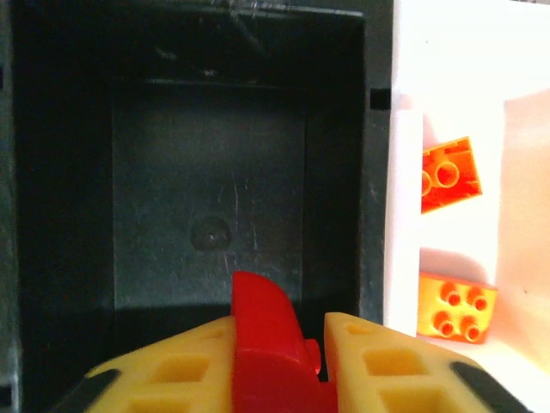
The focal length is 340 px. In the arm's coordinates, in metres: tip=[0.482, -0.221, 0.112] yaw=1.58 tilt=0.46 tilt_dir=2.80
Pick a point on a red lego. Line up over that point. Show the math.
Red lego: pixel (265, 340)
Where the gripper would land: (284, 329)
Offset right in the picture ≈ -0.008 m
Offset up in the picture ≈ 0.007 m (measured in the arm's xy plane; from this camera angle, the point appears below the landing spot)
Picture right, in the arm's axes = (cos(yaw), sin(yaw)) = (cos(1.58), sin(1.58)) = (-0.009, 1.000)
Picture up, in the arm's axes = (-sin(yaw), cos(yaw)) = (-1.000, -0.009)
Move = offset right * picture right + offset up * picture up = -0.008 * (-0.009, 1.000) + 0.007 * (-1.000, -0.009) = (-0.007, -0.008) m
Goal = tip + move = (0.482, -0.221) + (-0.007, -0.008) = (0.475, -0.229) m
Length of the move = sqrt((-0.007)^2 + (-0.008)^2) = 0.011 m
Lined up before the move (within 0.02 m)? 0.011 < 0.02, so yes
